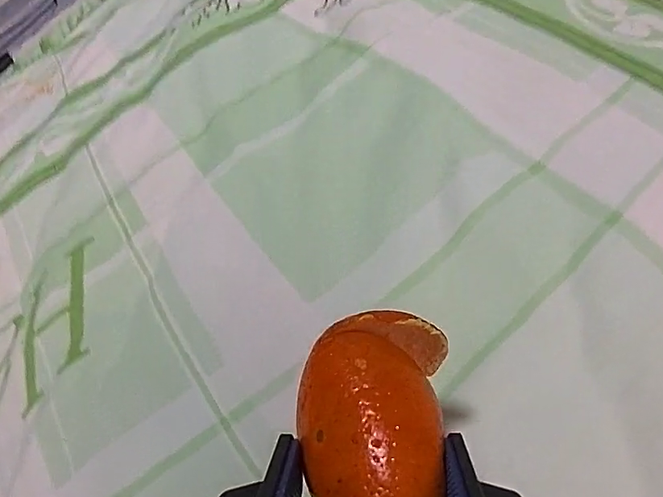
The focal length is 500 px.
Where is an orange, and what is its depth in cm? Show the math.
Location: (370, 424)
Opposite edges: (300, 443), (441, 446)
Apparent span = sqrt((441 - 300)**2 + (446 - 443)**2) = 141 px
Real span ~ 3.2 cm
Distance from the camera = focal length * real span / apparent span = 500 * 3.2 / 141 = 11.3 cm
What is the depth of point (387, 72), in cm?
25.1
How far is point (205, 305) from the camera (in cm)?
20.7
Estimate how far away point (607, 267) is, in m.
0.176
